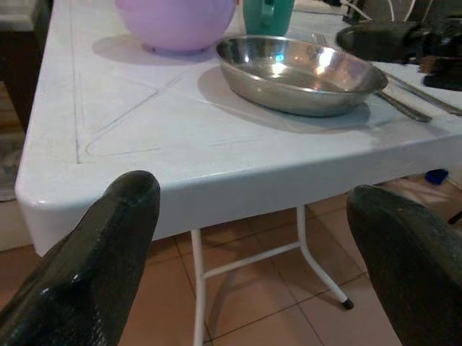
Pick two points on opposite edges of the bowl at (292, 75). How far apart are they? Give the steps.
Real size ≈ 12.8 cm
Endpoints: (219, 60), (373, 93)
Apparent size = √((373 − 219)² + (93 − 60)²) = 157 px
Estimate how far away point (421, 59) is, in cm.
23.5
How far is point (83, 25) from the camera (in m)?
0.402
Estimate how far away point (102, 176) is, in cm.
15.2
